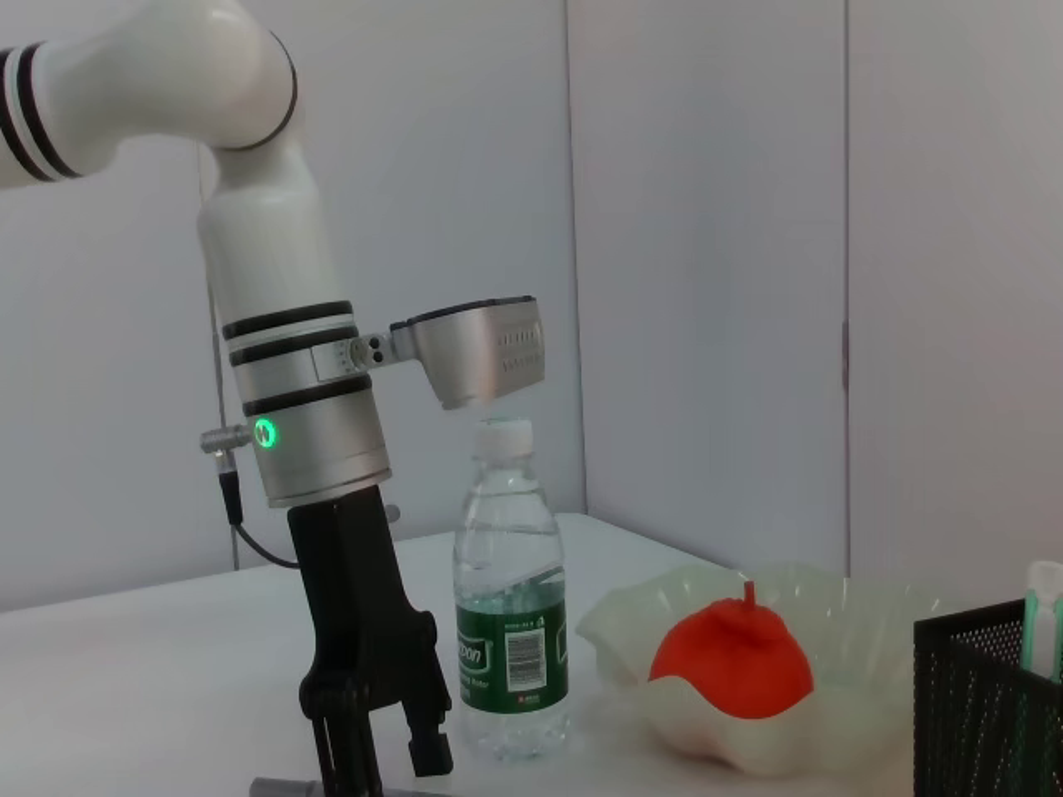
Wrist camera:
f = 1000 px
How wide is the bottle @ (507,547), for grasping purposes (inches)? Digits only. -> 2.3
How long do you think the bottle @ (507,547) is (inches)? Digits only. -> 7.1
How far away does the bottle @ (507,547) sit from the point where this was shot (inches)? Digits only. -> 20.7
